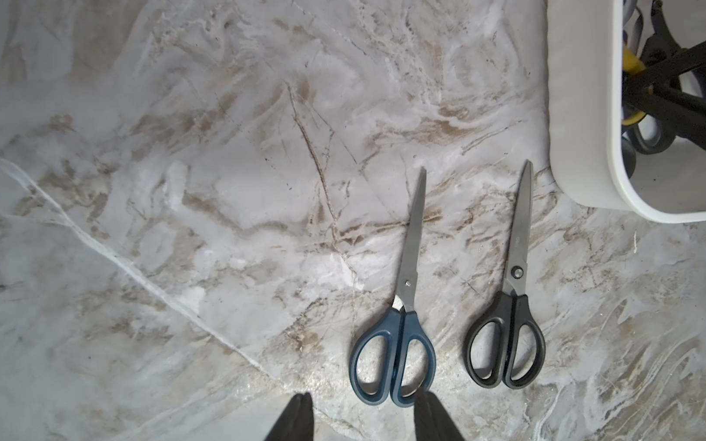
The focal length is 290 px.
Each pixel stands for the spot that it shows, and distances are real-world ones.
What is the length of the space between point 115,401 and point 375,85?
0.268 meters

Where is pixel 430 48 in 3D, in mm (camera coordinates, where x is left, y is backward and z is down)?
(-55, -211, -112)

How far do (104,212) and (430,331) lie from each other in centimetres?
23.5

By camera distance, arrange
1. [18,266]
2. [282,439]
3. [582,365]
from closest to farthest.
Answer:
[282,439] → [18,266] → [582,365]

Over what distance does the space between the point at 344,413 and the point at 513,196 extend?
0.203 meters

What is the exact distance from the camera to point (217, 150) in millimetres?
199

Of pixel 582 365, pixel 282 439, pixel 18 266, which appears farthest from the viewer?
pixel 582 365

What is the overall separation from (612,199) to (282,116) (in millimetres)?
214

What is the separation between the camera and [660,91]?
18.1cm

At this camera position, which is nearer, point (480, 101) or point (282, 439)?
point (282, 439)

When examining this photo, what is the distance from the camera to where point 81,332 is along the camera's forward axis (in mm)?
195

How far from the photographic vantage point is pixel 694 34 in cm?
23.3

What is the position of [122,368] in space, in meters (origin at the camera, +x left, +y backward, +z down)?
(0.154, -0.198, 0.093)

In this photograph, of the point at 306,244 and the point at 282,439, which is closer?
the point at 282,439

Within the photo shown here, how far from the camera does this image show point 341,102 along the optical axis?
20.6cm

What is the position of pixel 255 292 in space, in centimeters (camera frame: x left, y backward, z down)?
(6.7, -20.5, 4.8)

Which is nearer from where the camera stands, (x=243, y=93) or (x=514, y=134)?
(x=243, y=93)

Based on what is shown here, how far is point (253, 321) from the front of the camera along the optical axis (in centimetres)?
20.6

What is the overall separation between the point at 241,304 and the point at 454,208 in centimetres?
16.7

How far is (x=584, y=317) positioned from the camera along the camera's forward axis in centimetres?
23.5

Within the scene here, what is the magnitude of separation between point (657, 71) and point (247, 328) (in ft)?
0.998

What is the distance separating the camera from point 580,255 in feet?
0.760

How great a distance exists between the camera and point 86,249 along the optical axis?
0.634 ft
